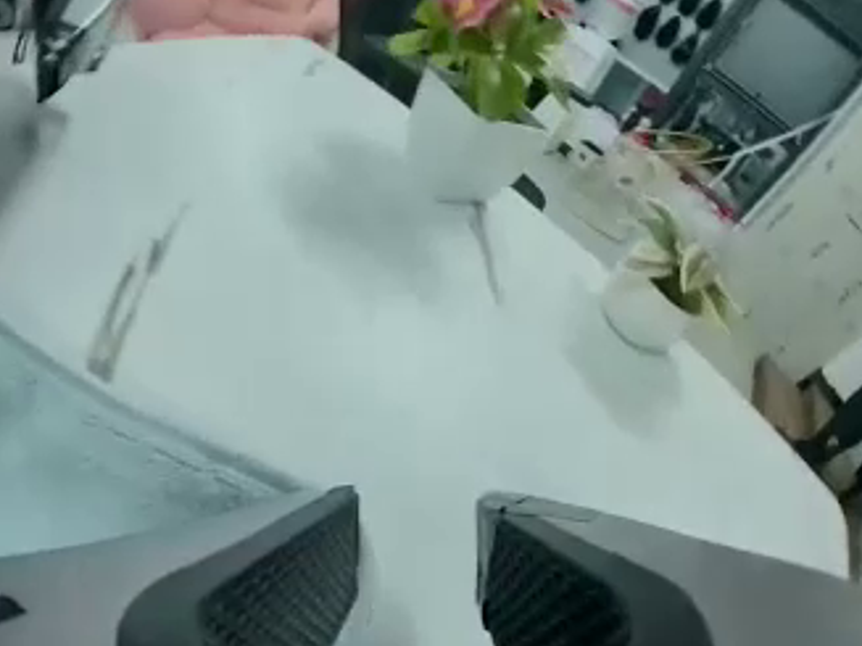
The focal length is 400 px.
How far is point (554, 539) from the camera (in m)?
0.08
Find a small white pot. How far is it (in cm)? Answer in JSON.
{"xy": [459, 154], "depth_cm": 22.8}
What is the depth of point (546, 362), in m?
0.20
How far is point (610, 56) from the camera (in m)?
2.19
